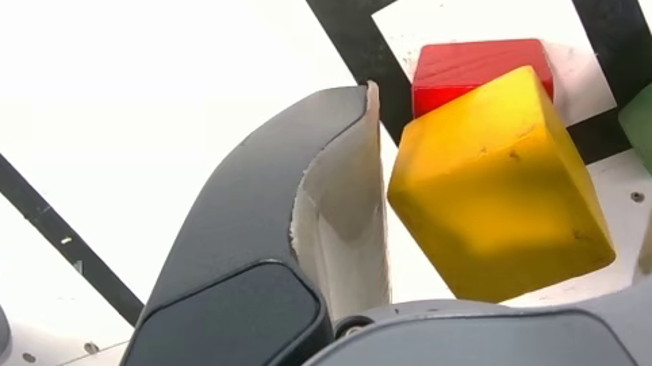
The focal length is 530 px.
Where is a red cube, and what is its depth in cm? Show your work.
Pixel: (452, 68)
Edges: (413, 82), (547, 63)
Apparent size = √((547 - 413)² + (82 - 63)²) = 135 px
Real size ≈ 4.2 cm
Depth = focal length · real size / apparent size = 530 · 4.2 / 135 = 16.5 cm
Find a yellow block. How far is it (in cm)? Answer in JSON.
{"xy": [491, 189], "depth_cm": 11.6}
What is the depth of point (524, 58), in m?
0.165
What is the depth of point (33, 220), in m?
0.264
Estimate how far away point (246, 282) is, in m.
0.072
